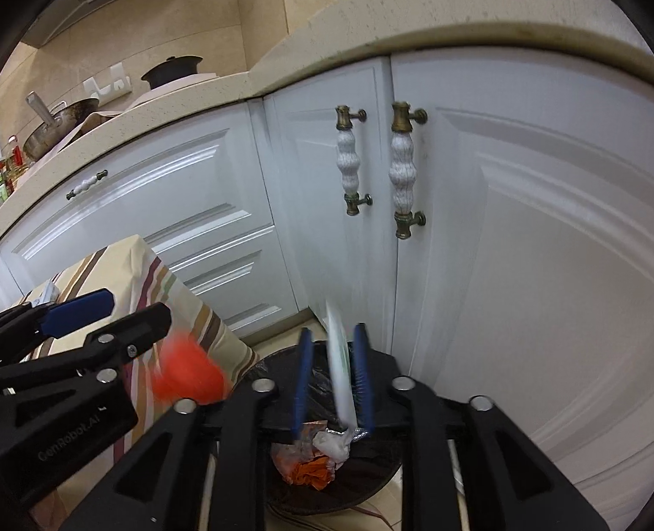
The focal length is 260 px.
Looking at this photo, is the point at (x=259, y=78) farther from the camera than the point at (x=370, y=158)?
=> Yes.
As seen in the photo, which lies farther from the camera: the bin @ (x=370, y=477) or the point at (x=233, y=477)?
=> The bin @ (x=370, y=477).
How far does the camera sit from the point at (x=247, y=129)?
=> About 489 millimetres.
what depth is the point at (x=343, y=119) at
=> About 215 millimetres.
